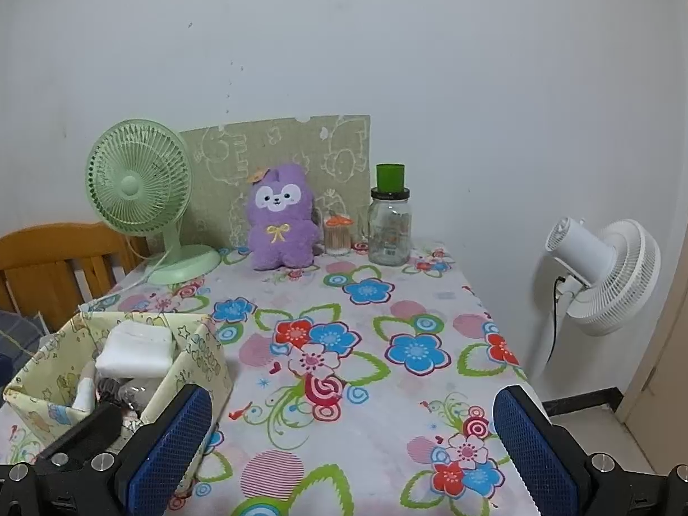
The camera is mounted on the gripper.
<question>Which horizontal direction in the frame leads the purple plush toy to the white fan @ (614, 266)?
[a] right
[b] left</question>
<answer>[a]</answer>
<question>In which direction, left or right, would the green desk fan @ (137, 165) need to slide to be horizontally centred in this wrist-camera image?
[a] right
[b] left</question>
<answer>[a]</answer>
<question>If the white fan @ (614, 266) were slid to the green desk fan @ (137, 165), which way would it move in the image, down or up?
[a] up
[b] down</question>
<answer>[a]</answer>
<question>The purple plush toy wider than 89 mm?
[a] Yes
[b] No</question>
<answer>[a]</answer>
